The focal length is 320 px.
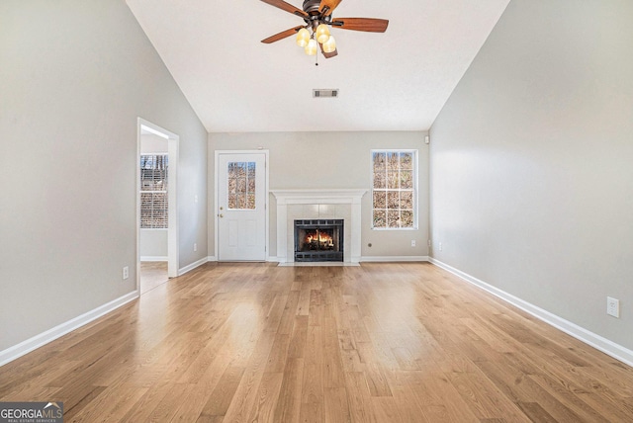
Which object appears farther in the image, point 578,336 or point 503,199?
point 503,199

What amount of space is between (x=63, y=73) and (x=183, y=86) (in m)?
2.35

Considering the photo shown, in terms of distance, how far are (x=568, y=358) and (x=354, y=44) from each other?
153 inches

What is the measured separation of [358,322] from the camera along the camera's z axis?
9.43 ft

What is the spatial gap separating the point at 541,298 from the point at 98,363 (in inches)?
143

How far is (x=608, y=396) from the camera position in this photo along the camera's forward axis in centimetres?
172

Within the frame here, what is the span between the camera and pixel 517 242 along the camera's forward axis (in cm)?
336

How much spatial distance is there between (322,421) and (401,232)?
16.2 ft

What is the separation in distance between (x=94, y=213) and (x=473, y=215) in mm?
4390

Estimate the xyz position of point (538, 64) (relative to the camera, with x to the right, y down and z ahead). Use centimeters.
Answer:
(206, -136, 301)

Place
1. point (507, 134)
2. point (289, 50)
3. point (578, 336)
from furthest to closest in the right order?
point (289, 50) → point (507, 134) → point (578, 336)

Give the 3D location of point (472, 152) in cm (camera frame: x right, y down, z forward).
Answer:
(211, -80, 438)

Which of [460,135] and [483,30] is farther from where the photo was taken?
[460,135]

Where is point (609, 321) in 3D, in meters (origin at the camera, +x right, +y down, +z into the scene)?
(2.08, 0.78, 2.29)

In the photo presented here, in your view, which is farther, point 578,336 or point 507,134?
point 507,134

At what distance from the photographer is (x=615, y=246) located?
7.40 ft

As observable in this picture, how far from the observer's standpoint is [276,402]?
1.67 metres

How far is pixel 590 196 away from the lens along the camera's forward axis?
2459mm

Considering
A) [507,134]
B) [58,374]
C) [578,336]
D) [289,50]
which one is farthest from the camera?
[289,50]

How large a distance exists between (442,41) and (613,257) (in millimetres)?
3115

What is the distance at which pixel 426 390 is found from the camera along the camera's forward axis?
1.78m

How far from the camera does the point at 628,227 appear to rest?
2152 millimetres

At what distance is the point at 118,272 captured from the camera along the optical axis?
340 centimetres
